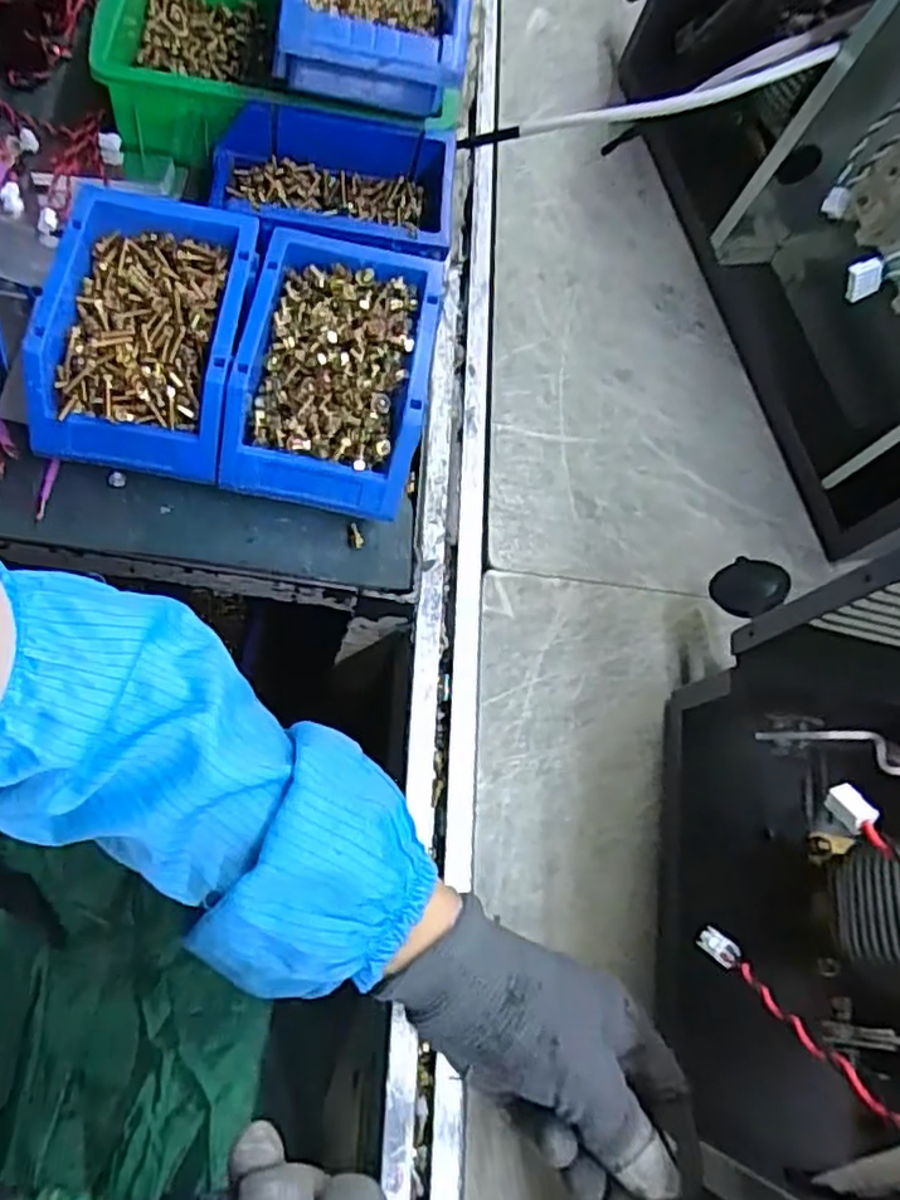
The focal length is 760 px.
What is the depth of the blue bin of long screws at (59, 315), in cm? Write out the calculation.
Edge pixels: (159, 196), (108, 468)
Real size ≈ 16.4 cm
Apparent size = √((159 - 108)² + (468 - 196)²) = 277 px
Depth = focal length · real size / apparent size = 760 · 16.4 / 277 = 45.0 cm
